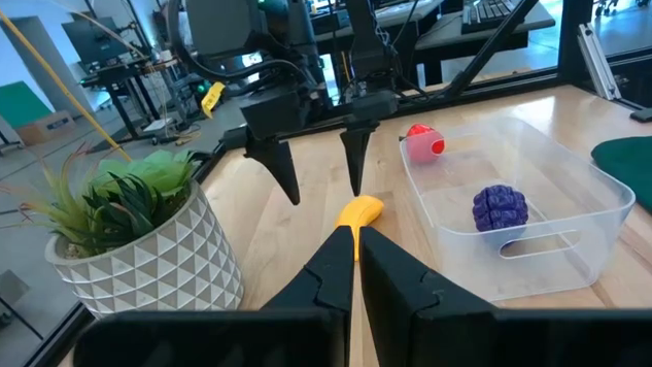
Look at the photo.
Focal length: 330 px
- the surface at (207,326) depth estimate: 0.035 m
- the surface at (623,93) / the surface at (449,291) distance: 0.819 m
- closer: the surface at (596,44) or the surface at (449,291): the surface at (449,291)
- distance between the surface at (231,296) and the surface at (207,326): 0.312 m
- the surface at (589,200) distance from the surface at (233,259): 0.330 m
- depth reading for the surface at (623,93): 0.638 m
